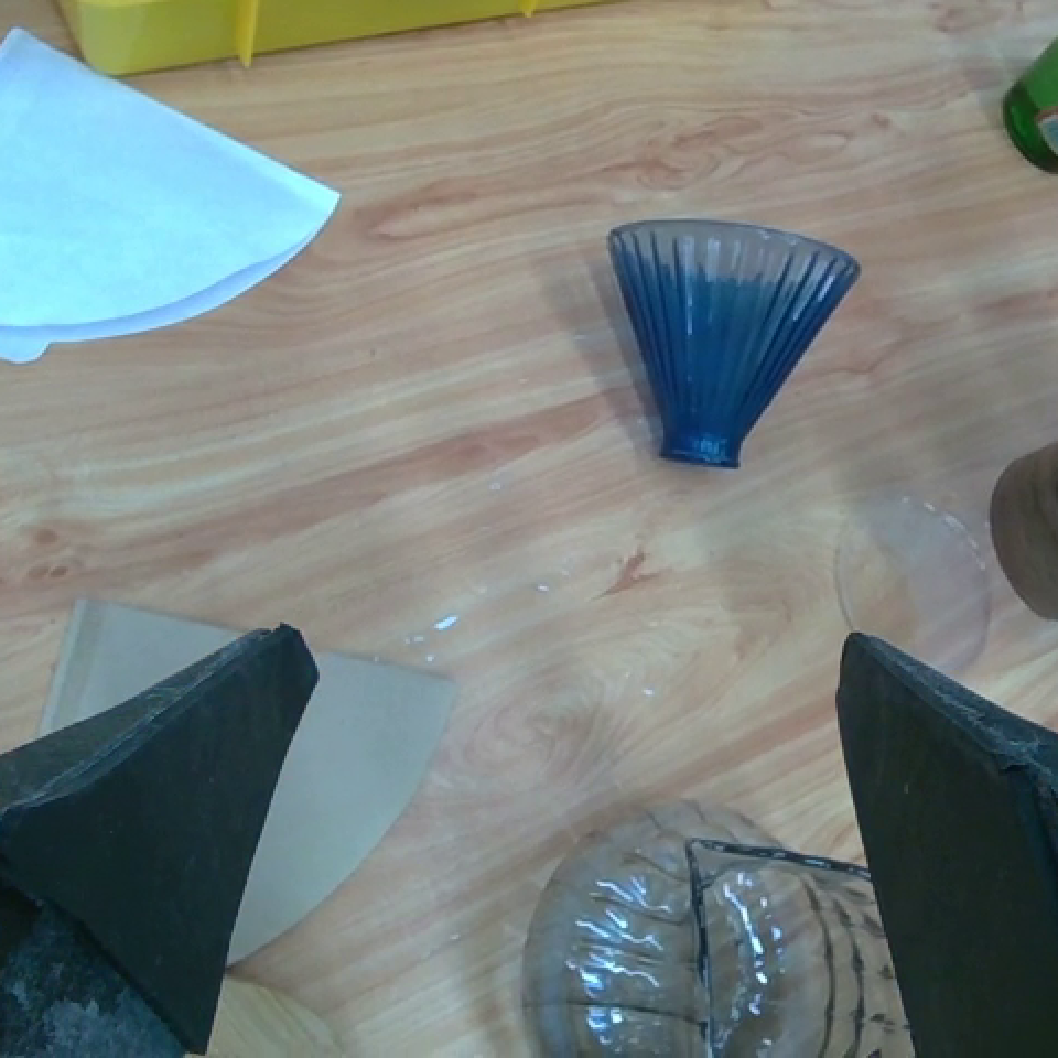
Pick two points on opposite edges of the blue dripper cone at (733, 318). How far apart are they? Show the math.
True size ≈ 8.8 cm
Edges: (733, 223), (733, 466)
Apparent size = 466 - 223 = 243 px
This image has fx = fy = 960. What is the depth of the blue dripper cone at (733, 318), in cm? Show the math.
Distance from the camera = focal length × true size / apparent size = 960 × 8.8 / 243 = 34.8 cm
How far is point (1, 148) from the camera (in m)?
0.304
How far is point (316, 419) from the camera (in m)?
0.326
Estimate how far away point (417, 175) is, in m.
0.368
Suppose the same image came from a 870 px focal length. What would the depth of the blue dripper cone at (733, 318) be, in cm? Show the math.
Distance from the camera = focal length × true size / apparent size = 870 × 8.8 / 243 = 31.5 cm
